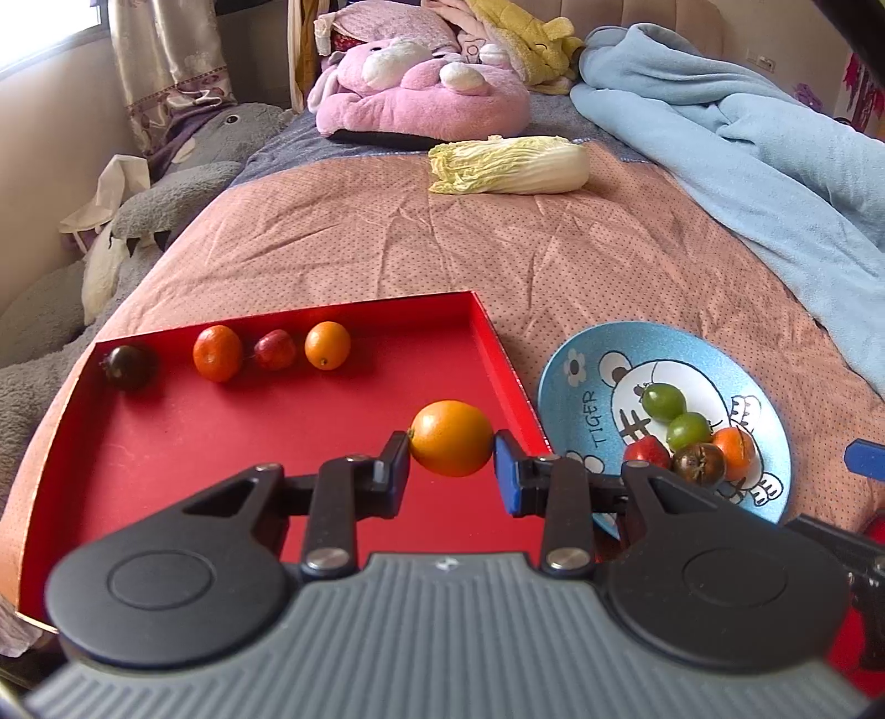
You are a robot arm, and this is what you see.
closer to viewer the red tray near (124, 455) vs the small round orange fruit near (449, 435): the small round orange fruit
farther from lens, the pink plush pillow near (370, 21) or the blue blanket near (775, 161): the pink plush pillow
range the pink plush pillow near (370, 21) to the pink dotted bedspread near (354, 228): 40 in
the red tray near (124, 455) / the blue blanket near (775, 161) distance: 33 in
